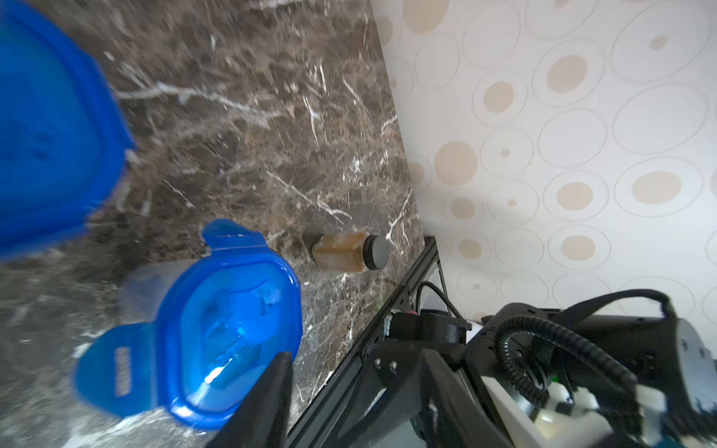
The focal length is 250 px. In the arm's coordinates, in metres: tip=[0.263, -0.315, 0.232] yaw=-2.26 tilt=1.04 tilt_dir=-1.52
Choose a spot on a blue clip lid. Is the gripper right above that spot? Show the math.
Blue clip lid: pixel (224, 329)
Spot straight below the gripper: (251, 333)
Offset right in the picture ≈ -0.014 m
Offset up in the picture ≈ 0.004 m
Picture right, in the arm's axes = (cos(yaw), sin(yaw)) = (cos(-2.26), sin(-2.26)) = (-0.636, -0.772)
Picture up, in the arm's axes = (-sin(yaw), cos(yaw)) = (0.772, -0.636)
Move = offset right · picture right + offset up · picture up = -0.014 · (-0.636, -0.772) + 0.004 · (0.772, -0.636) = (0.012, 0.008) m
New position = tip + move = (0.263, -0.315) + (0.012, 0.008) = (0.275, -0.307) m
Distance to move = √(0.012² + 0.008²) = 0.014 m
Lined up (within 0.02 m)? 0.014 < 0.02, so yes
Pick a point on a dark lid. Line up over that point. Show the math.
Dark lid: pixel (379, 252)
Spot straight below the gripper: (251, 333)
Offset right in the picture ≈ 0.192 m
Offset up in the picture ≈ 0.050 m
Picture right, in the arm's axes = (cos(yaw), sin(yaw)) = (cos(-2.26), sin(-2.26)) = (-0.636, -0.772)
Picture up, in the arm's axes = (-sin(yaw), cos(yaw)) = (0.772, -0.636)
Move = offset right · picture right + offset up · picture up = 0.192 · (-0.636, -0.772) + 0.050 · (0.772, -0.636) = (-0.084, -0.180) m
New position = tip + move = (0.263, -0.315) + (-0.084, -0.180) = (0.179, -0.495) m
Distance to move = √((-0.084)² + (-0.180)²) = 0.199 m
Lined up to begin with (within 0.02 m)? 0.199 ≥ 0.02, so no
